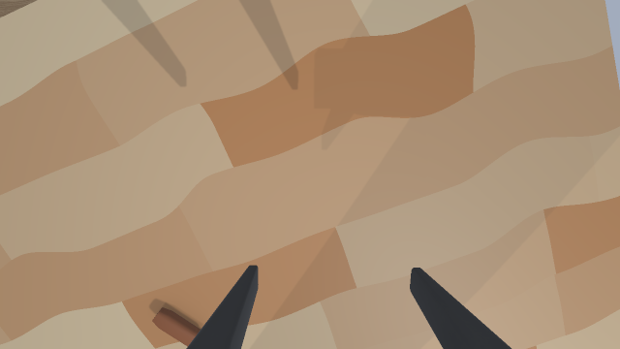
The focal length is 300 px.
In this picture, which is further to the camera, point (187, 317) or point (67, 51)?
point (187, 317)

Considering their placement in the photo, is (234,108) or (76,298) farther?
(76,298)

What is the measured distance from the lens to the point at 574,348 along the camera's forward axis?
195 mm

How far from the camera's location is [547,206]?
174mm

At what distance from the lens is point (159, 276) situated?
0.602 feet

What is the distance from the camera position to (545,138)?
16.6cm

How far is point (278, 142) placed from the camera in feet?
0.544

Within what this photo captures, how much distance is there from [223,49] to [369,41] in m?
0.076

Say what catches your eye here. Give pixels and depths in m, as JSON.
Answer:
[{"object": "plug", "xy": [175, 326], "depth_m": 0.182}]

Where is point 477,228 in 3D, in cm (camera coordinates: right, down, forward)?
(9.9, 3.2, 17.7)

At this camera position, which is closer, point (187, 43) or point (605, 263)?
point (187, 43)

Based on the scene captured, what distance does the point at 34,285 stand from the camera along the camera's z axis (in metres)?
0.185

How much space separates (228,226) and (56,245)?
0.104 metres

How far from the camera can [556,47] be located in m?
0.155

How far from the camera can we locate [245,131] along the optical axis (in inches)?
6.47

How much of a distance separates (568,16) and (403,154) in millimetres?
106

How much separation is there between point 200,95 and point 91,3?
0.223 feet

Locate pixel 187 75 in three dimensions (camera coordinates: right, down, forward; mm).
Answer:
(-65, -53, 158)
